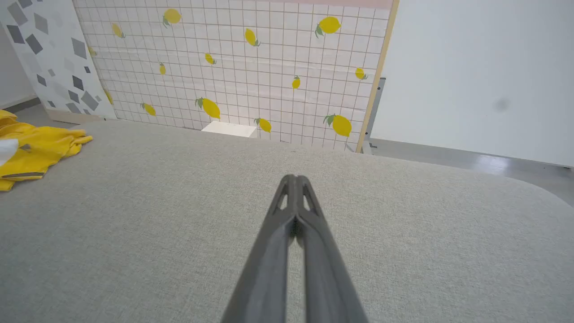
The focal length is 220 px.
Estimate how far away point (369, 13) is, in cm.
70.7
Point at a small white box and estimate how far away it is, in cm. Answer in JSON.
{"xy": [250, 129], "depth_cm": 100.6}
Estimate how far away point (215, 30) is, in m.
0.831
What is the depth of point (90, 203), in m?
0.292
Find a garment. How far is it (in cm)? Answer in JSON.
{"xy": [50, 140], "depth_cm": 35.9}
